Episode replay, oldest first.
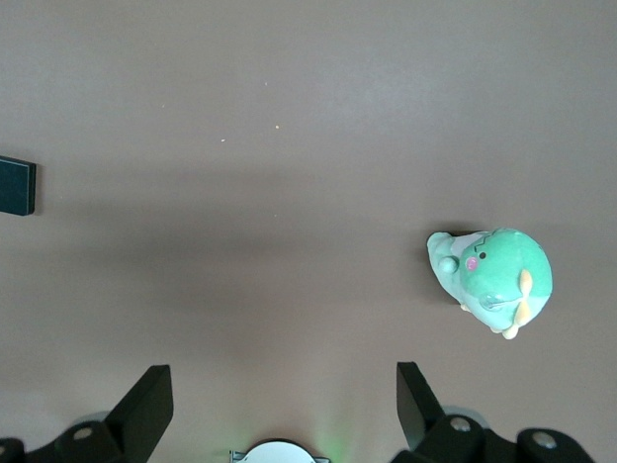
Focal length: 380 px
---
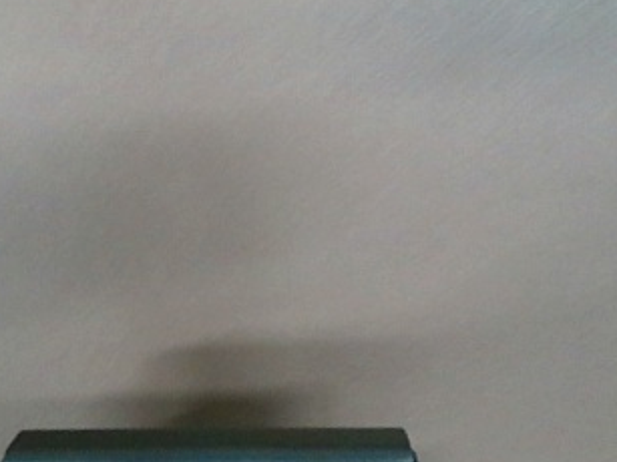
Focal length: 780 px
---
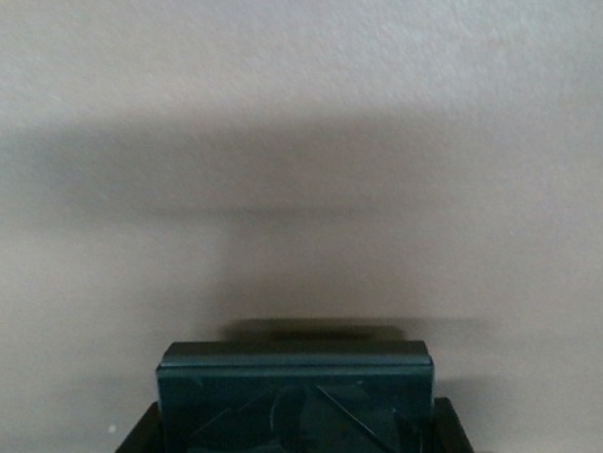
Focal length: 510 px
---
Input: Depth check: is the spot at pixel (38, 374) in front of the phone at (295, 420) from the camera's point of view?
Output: no
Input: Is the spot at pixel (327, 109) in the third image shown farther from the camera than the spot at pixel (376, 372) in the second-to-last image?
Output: no
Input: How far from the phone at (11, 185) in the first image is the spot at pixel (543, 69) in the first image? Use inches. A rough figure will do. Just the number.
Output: 31
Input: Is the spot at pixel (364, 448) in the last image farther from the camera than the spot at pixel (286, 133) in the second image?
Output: no
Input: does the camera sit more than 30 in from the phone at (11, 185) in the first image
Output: no
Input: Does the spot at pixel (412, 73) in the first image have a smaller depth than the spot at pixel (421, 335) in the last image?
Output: no
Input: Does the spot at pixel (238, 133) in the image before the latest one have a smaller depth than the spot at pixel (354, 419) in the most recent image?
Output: no
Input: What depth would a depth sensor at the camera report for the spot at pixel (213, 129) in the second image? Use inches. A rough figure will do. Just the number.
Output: 6
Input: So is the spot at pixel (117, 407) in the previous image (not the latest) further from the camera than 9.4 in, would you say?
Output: no
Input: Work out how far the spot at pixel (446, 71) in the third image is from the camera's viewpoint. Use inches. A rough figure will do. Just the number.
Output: 5
